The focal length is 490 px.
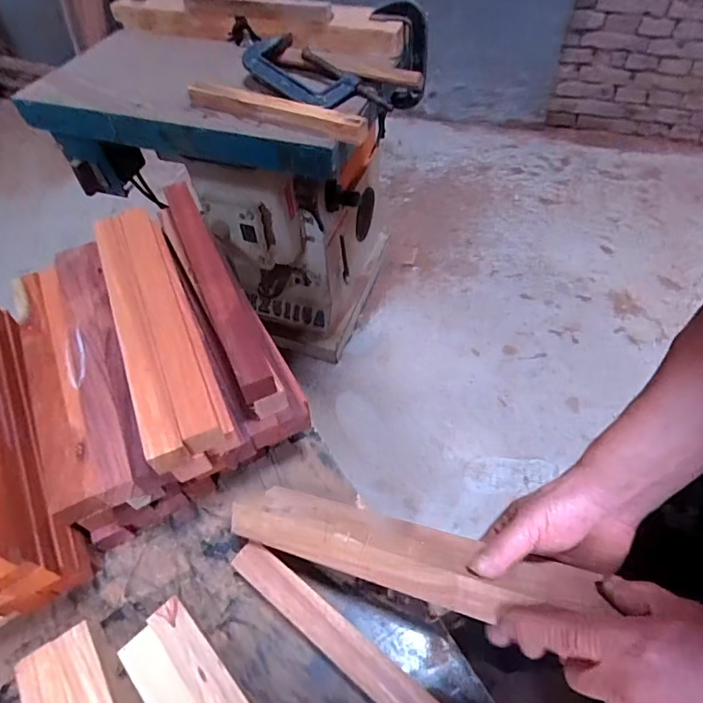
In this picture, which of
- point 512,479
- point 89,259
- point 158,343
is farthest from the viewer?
point 512,479

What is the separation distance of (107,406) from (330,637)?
284mm

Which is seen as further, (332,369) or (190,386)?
(332,369)

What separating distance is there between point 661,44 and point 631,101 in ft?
0.669

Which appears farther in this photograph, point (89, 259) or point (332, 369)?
point (332, 369)

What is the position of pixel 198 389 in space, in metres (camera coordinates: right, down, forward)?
(-0.132, 0.032, 0.424)

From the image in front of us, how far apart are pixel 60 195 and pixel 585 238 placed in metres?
1.953

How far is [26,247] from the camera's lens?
1764mm

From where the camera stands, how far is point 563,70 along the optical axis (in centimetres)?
201.6

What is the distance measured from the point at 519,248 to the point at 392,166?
0.700 m

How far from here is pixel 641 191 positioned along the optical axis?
6.246ft

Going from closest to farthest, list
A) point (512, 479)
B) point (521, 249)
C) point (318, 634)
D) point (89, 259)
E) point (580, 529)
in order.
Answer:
point (580, 529)
point (318, 634)
point (89, 259)
point (512, 479)
point (521, 249)

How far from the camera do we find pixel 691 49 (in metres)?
1.812

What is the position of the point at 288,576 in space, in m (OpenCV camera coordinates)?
(-0.057, 0.202, 0.440)

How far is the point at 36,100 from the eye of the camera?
87.7 cm

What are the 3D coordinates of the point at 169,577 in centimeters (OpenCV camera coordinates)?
(-17.4, 21.6, 47.0)

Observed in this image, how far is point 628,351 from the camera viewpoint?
4.813 ft

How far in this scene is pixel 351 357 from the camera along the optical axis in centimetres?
147.4

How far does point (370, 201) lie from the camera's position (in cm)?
150.5

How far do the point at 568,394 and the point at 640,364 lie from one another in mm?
250

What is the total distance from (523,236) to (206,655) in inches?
67.33

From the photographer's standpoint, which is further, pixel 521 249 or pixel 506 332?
pixel 521 249

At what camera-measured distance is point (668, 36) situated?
1804mm
